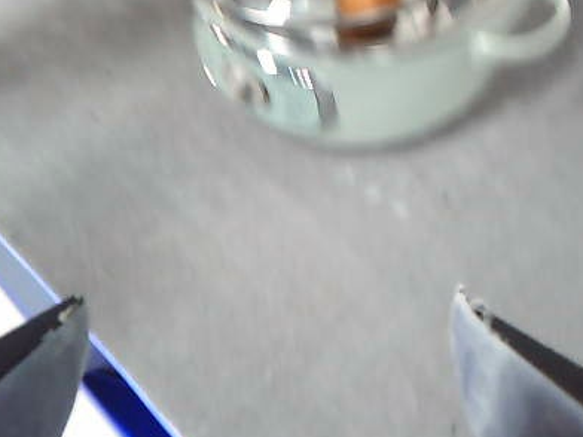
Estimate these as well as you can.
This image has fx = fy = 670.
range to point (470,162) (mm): 514
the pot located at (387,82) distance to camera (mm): 423
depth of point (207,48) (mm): 464
